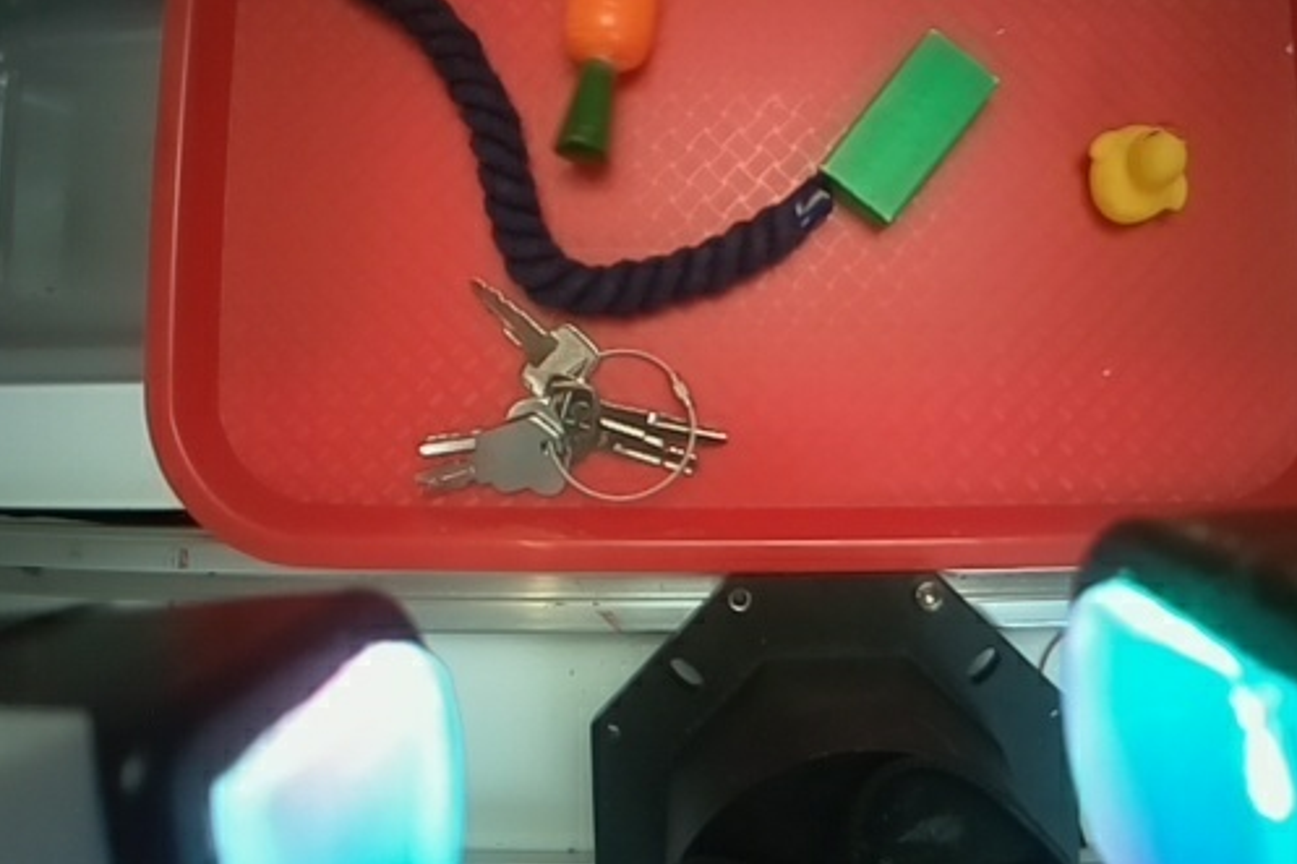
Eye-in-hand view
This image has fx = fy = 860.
- gripper aperture needed for the green block? Answer in centimeters.
- 3 cm
- Quick question, how long is the green block? Answer in centimeters.
- 6 cm
- How far back from the lens is the green block? Answer in centimeters.
- 28 cm
- Estimate the distance from the camera to the tray. Answer in centimeters.
- 27 cm
